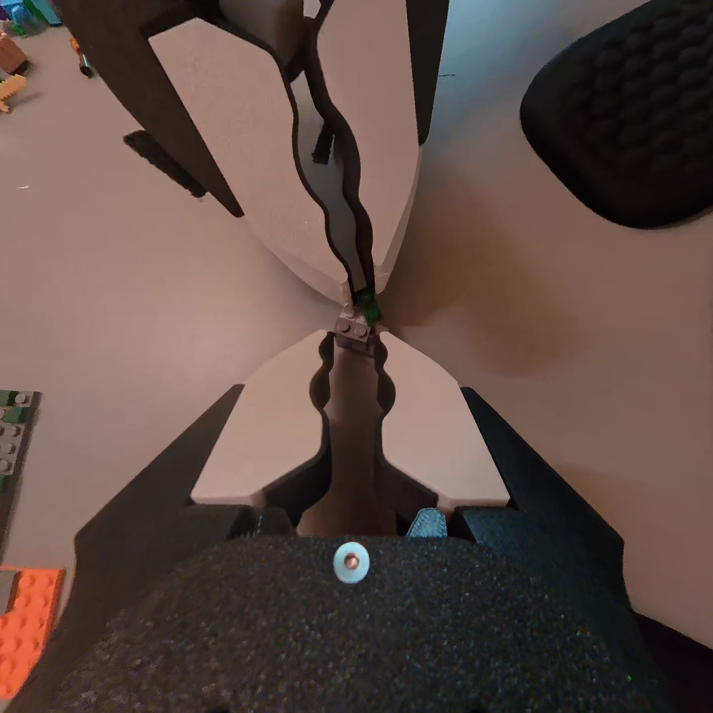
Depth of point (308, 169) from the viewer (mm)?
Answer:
183 mm
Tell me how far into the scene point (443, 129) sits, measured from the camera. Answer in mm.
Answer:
189 mm
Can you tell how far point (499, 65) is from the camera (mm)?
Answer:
198 mm
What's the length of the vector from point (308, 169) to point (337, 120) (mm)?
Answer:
103 mm
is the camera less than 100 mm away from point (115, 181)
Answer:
no
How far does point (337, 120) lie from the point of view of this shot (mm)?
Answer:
92 mm
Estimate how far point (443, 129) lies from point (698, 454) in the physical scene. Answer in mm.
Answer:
226 mm
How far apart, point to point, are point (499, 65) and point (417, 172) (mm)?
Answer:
177 mm
